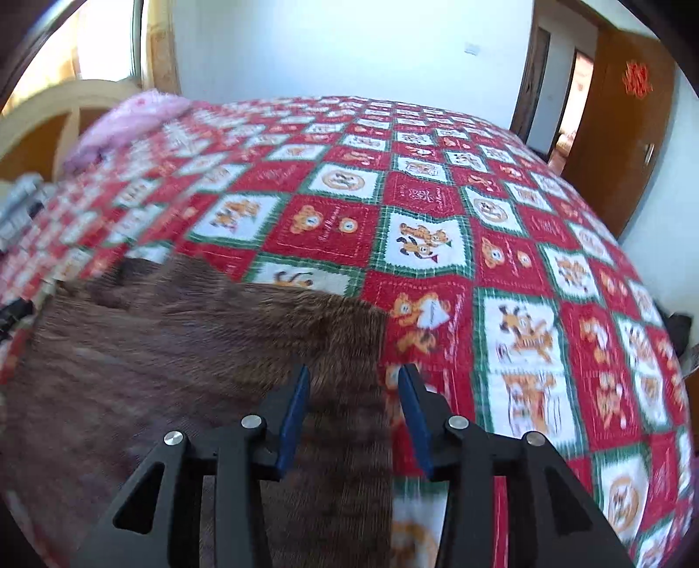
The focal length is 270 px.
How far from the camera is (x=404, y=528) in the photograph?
0.10 m

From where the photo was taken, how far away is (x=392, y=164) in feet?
1.16

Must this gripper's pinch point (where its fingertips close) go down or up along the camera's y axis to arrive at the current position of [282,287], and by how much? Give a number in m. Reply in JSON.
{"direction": "up", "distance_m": 0.045}

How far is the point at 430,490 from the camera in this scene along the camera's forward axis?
111 millimetres

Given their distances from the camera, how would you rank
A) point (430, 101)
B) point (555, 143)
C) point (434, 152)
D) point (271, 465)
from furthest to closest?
1. point (555, 143)
2. point (430, 101)
3. point (434, 152)
4. point (271, 465)

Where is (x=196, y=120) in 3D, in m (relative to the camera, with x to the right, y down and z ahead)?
(-0.559, -0.639, 0.672)

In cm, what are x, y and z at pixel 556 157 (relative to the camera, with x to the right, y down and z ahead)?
(284.0, -199.5, 253.6)

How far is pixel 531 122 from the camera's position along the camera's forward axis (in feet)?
7.56

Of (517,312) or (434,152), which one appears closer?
(517,312)

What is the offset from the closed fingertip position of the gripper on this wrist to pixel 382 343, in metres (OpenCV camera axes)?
(0.015, -0.012, 0.021)

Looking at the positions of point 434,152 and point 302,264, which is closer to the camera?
point 302,264

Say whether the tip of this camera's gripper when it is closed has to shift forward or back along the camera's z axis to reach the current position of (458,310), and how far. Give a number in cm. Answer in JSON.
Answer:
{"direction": "forward", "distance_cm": 6.1}

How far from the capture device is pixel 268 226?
0.785ft

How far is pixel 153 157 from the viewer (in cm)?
43.1

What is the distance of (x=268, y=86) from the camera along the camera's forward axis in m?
1.36

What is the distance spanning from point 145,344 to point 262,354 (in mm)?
84

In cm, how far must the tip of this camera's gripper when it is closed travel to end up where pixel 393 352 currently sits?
4.5

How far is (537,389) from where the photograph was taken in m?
0.15

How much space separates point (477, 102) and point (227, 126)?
1762 millimetres

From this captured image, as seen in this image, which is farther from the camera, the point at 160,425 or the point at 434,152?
the point at 434,152

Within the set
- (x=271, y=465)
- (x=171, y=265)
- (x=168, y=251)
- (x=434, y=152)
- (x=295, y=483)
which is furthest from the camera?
(x=434, y=152)

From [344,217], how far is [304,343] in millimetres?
151

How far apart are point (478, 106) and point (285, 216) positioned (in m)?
1.99

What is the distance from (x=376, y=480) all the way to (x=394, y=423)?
3.7 centimetres

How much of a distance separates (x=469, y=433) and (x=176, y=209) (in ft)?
1.17

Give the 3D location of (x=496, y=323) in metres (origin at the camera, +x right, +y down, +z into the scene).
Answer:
(0.109, 0.018, 0.184)

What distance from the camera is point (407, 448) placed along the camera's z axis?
5.02 inches
